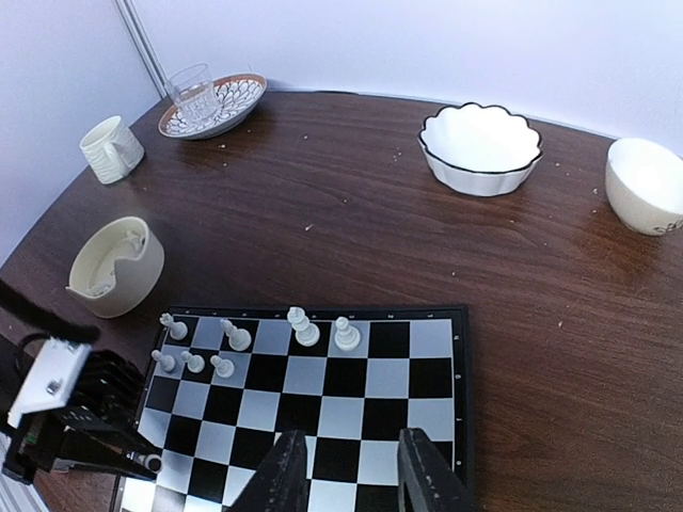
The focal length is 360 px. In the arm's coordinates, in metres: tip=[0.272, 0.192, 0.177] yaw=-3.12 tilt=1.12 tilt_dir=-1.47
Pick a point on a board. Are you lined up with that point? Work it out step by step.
Board: at (407, 378)
Spot straight below the gripper: (392, 480)
Gap right in the image ≈ 0.015 m
Gap up in the image ≈ 0.075 m
Image right, in the arm's axes = (cos(yaw), sin(yaw)) = (cos(-3.12), sin(-3.12)) = (-1.000, -0.022)
Image up, in the arm's axes = (-sin(yaw), cos(yaw)) = (0.022, -1.000)
Move = gap right × image right + gap up × image up = 0.015 × (-1.000, -0.022) + 0.075 × (0.022, -1.000) = (-0.013, -0.075) m
New position = tip + move = (0.272, 0.192) + (-0.013, -0.075) = (0.259, 0.117) m
Length of the move = √((-0.013)² + (-0.075)²) = 0.076 m
Lined up (within 0.02 m)? 0.076 ≥ 0.02, so no
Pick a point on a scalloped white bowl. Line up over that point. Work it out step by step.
Scalloped white bowl: at (482, 149)
Spot straight below the gripper: (392, 480)
Gap right in the image ≈ 0.137 m
Gap up in the image ≈ 0.334 m
Image right, in the arm's axes = (cos(yaw), sin(yaw)) = (cos(-3.12), sin(-3.12)) = (-1.000, -0.022)
Image up, in the arm's axes = (-sin(yaw), cos(yaw)) = (0.022, -1.000)
Move = gap right × image right + gap up × image up = 0.137 × (-1.000, -0.022) + 0.334 × (0.022, -1.000) = (-0.130, -0.337) m
New position = tip + move = (0.272, 0.192) + (-0.130, -0.337) = (0.142, -0.145) m
Length of the move = √((-0.130)² + (-0.337)²) = 0.361 m
Lined up before the move (within 0.02 m)? 0.361 ≥ 0.02, so no
